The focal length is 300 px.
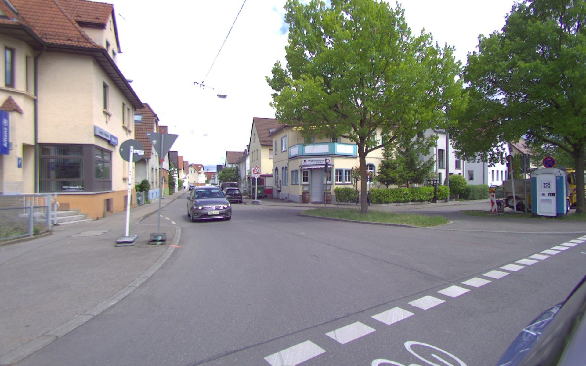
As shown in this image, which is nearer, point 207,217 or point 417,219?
point 417,219

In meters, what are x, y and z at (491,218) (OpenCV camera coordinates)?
(9.00, 1.68, 13.47)

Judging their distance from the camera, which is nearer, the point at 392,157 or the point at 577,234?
the point at 577,234

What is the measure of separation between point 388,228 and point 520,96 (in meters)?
13.0

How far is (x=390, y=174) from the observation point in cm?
2524

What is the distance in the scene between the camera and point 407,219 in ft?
40.4

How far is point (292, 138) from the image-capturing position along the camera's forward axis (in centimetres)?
2901

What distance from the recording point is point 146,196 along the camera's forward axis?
2815cm

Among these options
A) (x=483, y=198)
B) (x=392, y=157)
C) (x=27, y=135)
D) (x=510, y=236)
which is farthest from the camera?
(x=483, y=198)

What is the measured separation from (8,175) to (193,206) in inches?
277

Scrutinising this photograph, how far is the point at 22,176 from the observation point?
43.3ft

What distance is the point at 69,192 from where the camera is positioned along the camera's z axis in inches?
537

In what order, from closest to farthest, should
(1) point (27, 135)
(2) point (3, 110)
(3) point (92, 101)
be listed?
(2) point (3, 110) < (1) point (27, 135) < (3) point (92, 101)

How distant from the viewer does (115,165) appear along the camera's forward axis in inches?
698

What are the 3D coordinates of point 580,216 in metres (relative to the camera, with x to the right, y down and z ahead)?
(12.98, 1.60, 13.51)

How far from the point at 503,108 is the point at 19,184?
2147 centimetres

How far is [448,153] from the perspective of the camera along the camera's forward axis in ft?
101

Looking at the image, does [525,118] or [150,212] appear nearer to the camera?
[525,118]

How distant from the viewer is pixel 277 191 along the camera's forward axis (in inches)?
1298

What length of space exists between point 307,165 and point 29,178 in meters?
18.1

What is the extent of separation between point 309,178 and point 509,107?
14924mm

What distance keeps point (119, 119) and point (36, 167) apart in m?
6.36

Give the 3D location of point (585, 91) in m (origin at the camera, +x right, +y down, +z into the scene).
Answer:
(11.59, -3.33, 11.84)
